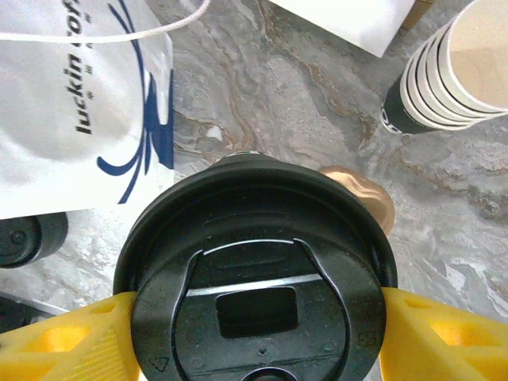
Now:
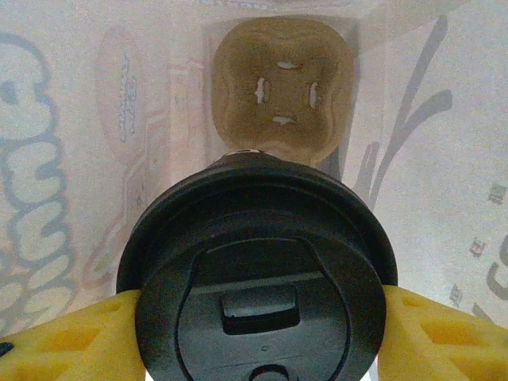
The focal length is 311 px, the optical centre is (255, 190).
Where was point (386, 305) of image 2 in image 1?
on the gripper
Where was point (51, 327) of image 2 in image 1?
on the gripper
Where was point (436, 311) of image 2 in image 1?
on the gripper
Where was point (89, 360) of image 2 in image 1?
on the gripper
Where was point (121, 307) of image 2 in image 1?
on the gripper
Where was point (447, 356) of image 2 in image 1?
on the gripper
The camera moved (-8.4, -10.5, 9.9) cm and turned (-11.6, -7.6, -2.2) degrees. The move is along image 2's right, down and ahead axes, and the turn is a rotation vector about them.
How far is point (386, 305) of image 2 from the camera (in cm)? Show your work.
Match in image 1: it moves with the camera, so can't triangulate
Depth by eye ≈ 8.2 cm
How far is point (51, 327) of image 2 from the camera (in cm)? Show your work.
Match in image 1: it moves with the camera, so can't triangulate
Depth by eye ≈ 7.1 cm
